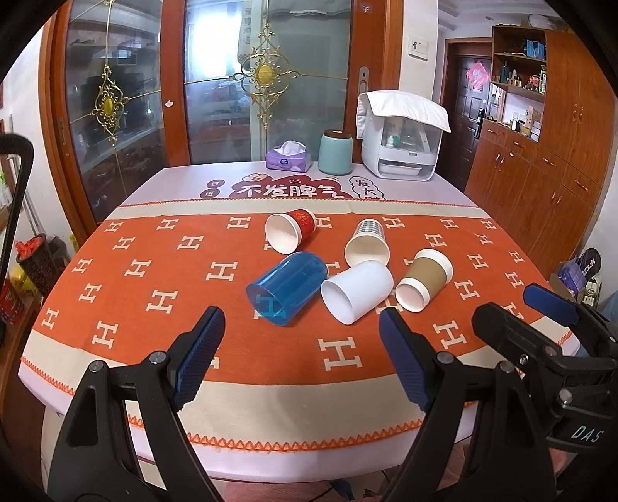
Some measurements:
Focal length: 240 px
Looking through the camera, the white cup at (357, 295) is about 29.5cm away.
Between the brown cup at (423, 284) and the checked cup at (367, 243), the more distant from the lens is the checked cup.
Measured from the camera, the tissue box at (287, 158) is 74.9cm away.
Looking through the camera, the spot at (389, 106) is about 60.4cm away.
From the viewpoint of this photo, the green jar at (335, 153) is 72.1cm away.
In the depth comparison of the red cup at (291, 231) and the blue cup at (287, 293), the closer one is the blue cup.
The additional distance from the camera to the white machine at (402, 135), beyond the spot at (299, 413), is 48.0cm.
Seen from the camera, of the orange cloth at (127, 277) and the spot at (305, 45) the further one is the spot at (305, 45).
